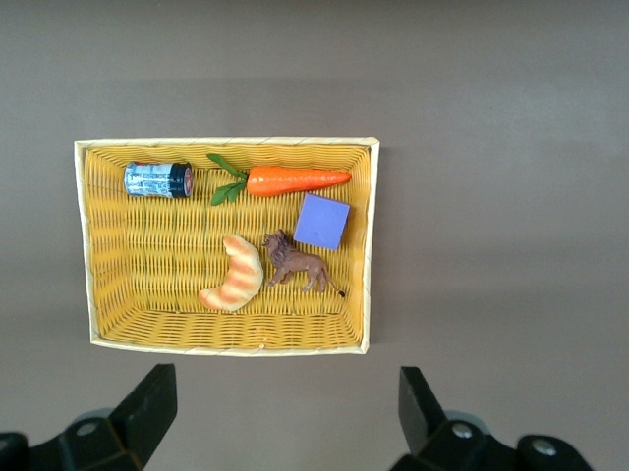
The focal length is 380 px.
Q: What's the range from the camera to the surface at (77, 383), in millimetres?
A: ~596 millimetres
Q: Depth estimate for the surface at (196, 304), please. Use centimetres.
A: ~57.1 centimetres
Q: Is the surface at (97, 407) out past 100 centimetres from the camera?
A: no
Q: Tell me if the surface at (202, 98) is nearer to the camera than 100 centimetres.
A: yes
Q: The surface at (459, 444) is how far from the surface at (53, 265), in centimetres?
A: ~64.2 centimetres
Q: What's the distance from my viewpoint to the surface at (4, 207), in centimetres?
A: ~55.8 centimetres
